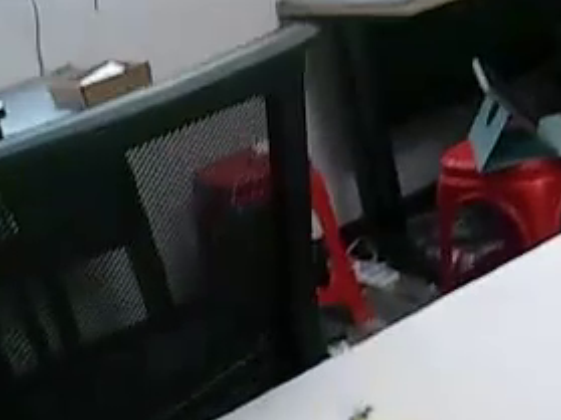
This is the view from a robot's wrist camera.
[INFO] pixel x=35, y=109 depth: 1573 mm
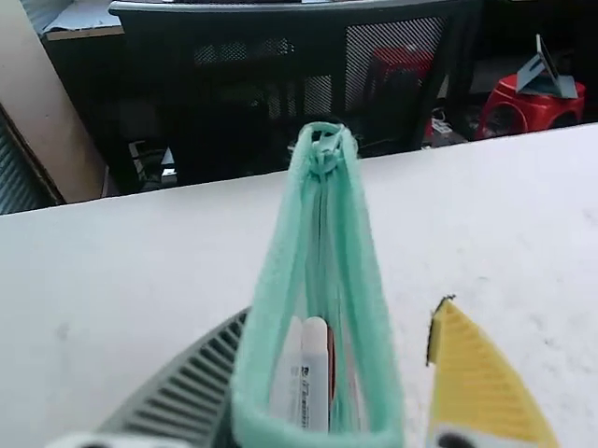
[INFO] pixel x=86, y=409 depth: 296 mm
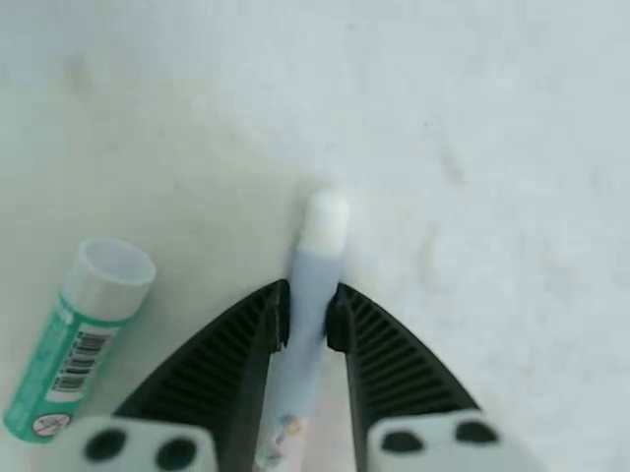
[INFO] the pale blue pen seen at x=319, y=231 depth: 125 mm
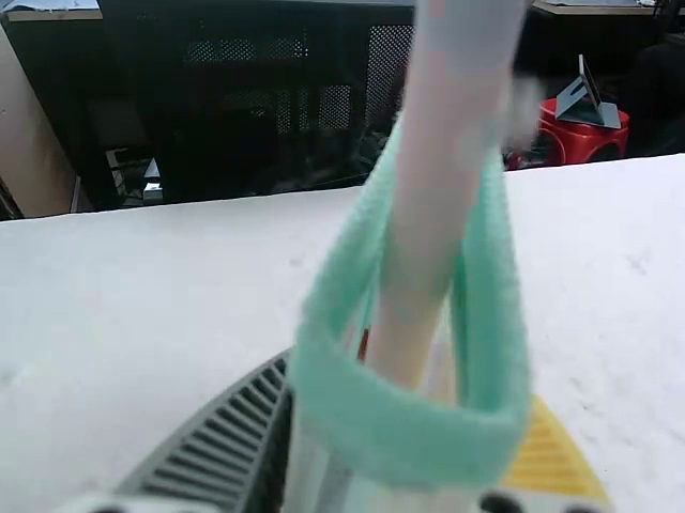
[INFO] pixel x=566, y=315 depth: 387 mm
